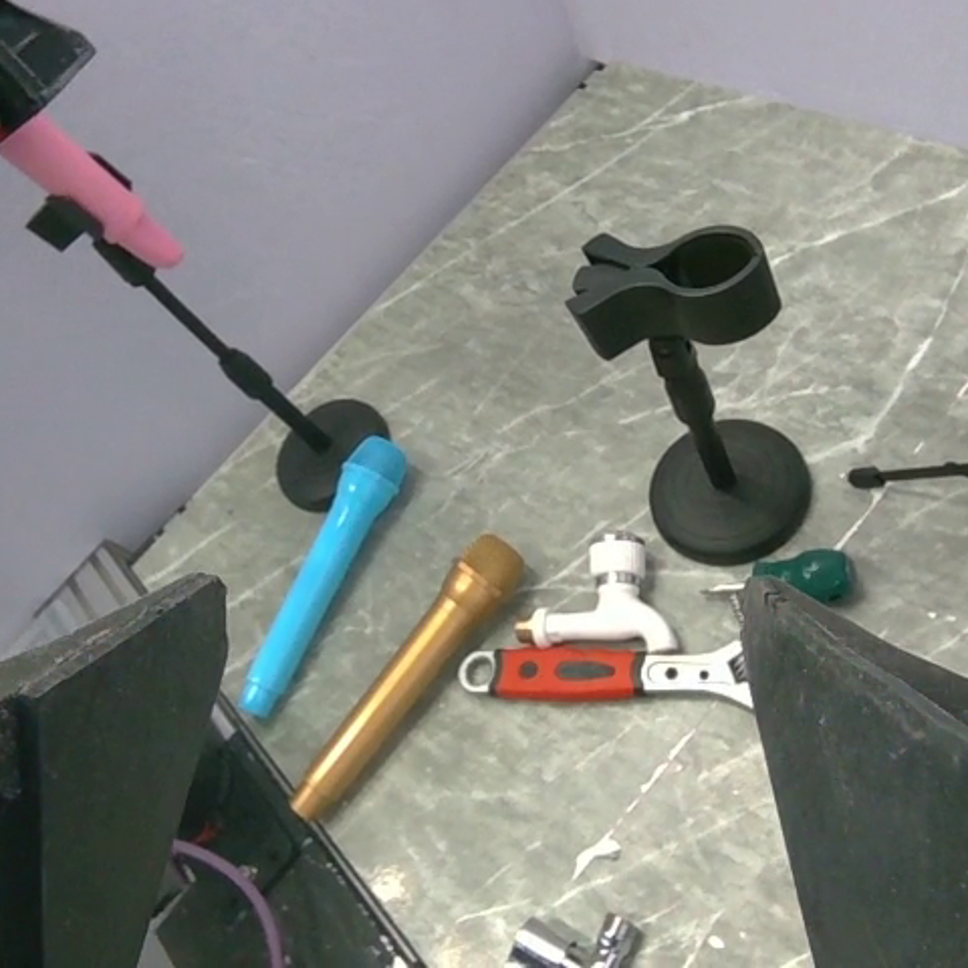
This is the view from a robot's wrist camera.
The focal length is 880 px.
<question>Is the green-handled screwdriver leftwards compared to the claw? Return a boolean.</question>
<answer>False</answer>
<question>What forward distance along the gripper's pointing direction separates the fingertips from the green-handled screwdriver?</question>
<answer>22 cm</answer>
